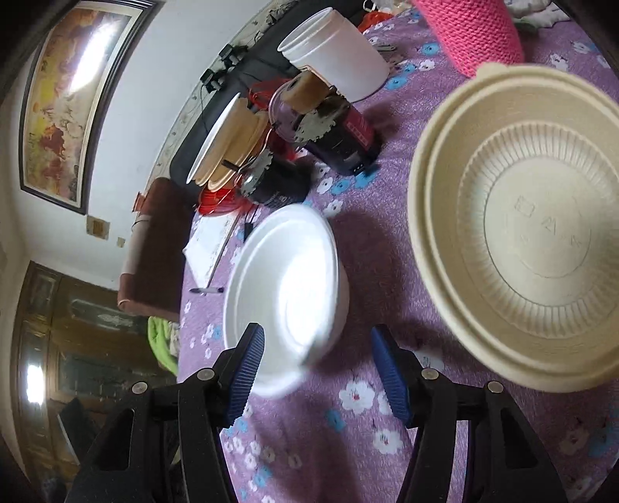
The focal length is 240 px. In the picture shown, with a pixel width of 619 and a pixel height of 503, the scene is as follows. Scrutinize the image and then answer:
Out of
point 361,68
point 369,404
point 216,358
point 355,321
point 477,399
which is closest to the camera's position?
point 477,399

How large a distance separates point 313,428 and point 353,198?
18.7 cm

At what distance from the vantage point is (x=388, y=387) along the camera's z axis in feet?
0.28

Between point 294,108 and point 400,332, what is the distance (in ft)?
0.56

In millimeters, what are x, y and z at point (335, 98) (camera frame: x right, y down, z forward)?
(16, -128, 149)

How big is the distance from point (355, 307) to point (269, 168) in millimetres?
145

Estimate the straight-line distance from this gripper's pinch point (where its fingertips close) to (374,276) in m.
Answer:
0.06

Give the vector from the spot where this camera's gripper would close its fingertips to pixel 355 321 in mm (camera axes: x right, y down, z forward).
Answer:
(26, 1, 27)

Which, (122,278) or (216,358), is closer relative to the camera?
(216,358)

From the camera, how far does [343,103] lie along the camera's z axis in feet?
0.48

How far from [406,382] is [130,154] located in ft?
6.49

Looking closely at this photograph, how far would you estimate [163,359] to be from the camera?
178.4cm

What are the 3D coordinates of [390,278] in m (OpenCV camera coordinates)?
(0.048, 0.008, 0.146)

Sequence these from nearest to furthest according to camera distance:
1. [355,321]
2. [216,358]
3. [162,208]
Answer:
[355,321] → [216,358] → [162,208]

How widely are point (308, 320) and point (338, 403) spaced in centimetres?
6.4

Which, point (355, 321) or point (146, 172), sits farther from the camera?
point (146, 172)

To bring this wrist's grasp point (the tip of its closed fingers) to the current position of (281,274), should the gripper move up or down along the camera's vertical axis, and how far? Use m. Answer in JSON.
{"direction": "up", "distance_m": 0.030}

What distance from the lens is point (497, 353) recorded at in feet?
0.22

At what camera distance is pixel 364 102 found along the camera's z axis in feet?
0.69

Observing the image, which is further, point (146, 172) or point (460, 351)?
point (146, 172)

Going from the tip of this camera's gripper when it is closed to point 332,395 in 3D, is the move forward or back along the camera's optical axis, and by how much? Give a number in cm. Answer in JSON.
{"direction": "forward", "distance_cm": 2.2}

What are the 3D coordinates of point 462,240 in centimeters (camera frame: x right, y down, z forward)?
(6.9, -1.2, 9.7)

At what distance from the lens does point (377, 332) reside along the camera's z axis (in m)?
0.11

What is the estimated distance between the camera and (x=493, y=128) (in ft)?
0.26

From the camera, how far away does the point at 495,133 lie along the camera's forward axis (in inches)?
3.15

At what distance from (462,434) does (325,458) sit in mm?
103

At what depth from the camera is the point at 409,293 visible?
0.13 meters
